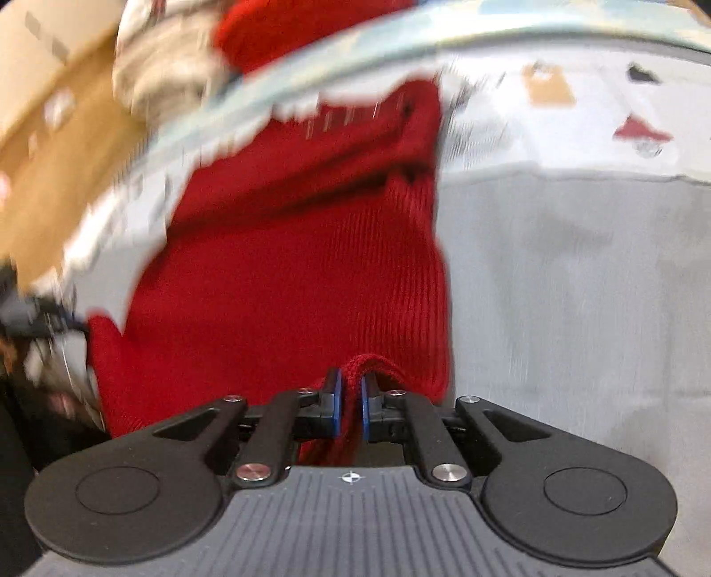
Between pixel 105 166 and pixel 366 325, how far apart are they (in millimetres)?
1443

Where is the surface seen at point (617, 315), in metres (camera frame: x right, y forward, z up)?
(0.189, 0.187, -0.011)

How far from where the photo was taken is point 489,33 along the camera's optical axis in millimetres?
416

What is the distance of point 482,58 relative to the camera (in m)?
0.402

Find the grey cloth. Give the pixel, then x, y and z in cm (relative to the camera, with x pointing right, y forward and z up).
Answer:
(577, 289), at (16.6, 21.0, 0.8)

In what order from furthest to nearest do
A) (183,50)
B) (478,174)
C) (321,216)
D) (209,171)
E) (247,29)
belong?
(183,50) → (247,29) → (209,171) → (321,216) → (478,174)

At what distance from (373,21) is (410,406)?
36.08 inches

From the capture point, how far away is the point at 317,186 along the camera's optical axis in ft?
1.165

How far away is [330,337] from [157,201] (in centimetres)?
68.3

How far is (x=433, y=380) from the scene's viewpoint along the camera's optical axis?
8.63 inches

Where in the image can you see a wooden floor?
[44,168]

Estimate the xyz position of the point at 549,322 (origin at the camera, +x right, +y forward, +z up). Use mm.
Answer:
(139, 211, -16)

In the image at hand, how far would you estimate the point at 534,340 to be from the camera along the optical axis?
0.211 meters

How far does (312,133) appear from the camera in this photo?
43.2 centimetres

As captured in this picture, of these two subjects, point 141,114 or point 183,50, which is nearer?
point 183,50

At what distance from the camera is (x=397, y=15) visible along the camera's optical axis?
0.603m

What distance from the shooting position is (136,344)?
40.1cm

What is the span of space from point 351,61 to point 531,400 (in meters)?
0.683
